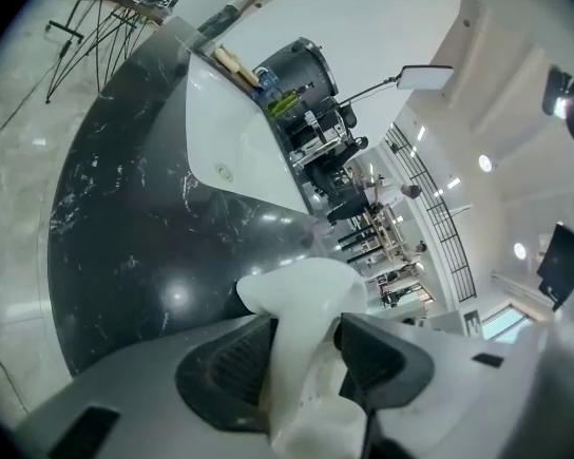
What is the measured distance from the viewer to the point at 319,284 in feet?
0.31

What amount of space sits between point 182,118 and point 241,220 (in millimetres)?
127

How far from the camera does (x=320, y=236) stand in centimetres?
33.7

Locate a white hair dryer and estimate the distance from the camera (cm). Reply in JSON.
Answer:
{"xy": [303, 307], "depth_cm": 8.8}

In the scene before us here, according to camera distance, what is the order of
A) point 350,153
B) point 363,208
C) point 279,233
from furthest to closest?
point 363,208 > point 350,153 > point 279,233

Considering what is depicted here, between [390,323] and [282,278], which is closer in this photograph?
[390,323]

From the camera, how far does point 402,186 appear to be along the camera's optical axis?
217.3 centimetres

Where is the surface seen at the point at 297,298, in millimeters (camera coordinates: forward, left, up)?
(92, -6, -42)

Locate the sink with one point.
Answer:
(228, 142)

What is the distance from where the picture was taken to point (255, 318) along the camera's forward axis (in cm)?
8.5

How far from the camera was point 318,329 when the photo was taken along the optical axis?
8.1 cm

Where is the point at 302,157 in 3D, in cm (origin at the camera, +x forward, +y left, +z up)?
(47.1, -4.4, 22.4)

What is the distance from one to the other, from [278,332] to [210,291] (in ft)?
0.16

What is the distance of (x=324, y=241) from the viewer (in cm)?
34.9

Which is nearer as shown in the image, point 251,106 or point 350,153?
point 251,106

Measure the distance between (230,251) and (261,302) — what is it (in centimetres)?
4.8

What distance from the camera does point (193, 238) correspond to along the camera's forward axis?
10.2cm

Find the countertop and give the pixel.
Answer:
[122, 240]

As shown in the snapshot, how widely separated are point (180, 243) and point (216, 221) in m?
0.04

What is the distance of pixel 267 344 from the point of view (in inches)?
3.24
